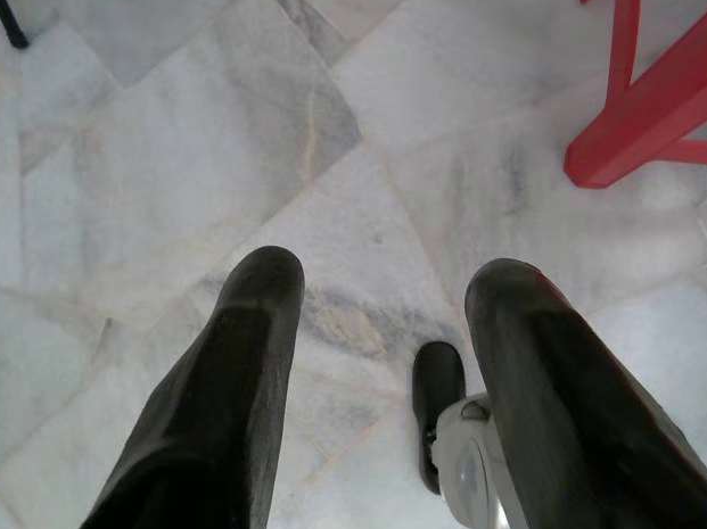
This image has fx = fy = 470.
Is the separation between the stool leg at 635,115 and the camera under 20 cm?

No

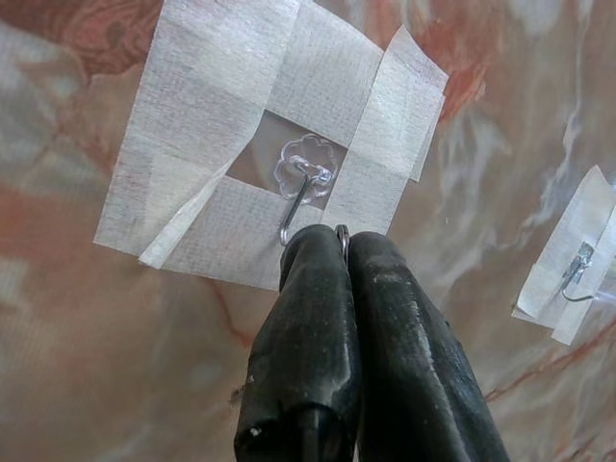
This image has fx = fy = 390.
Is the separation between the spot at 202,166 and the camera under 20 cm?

Yes

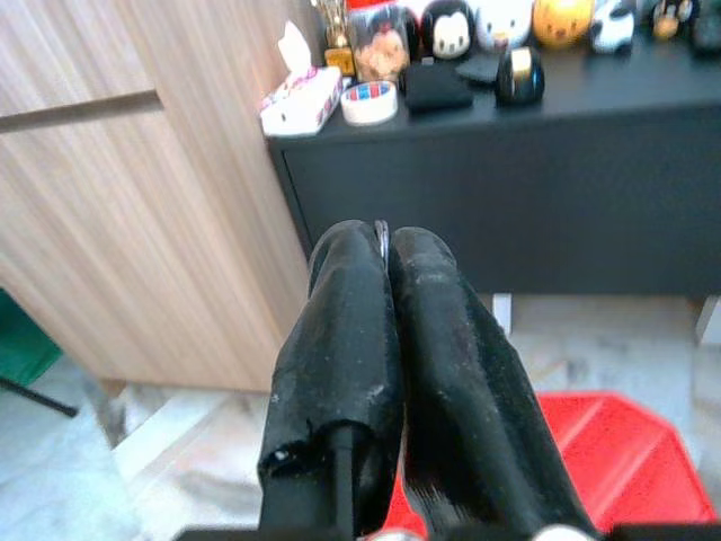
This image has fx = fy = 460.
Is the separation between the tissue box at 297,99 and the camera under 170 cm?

Yes

